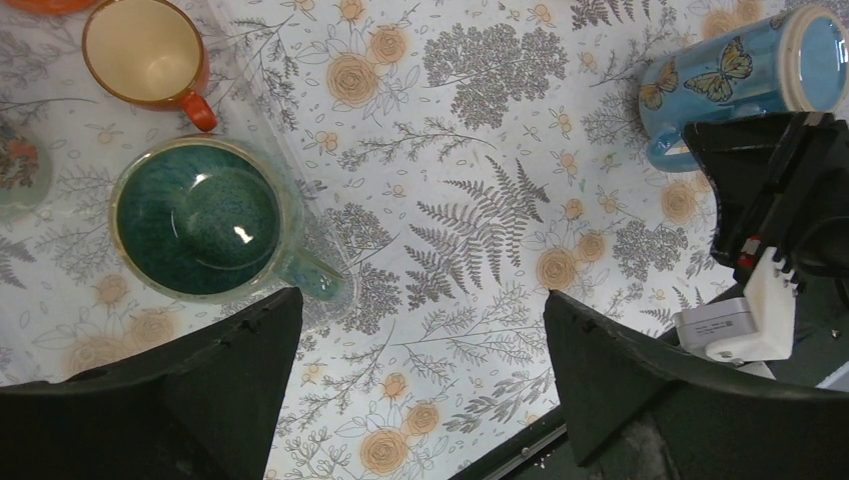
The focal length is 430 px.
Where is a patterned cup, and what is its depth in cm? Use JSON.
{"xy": [204, 207], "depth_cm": 30.4}
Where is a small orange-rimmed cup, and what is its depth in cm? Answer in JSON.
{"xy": [142, 45], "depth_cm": 25.7}
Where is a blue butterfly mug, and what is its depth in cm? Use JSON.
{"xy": [768, 69], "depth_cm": 28.9}
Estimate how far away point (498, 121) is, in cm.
36.9
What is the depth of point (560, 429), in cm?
39.8
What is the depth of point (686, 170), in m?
0.380
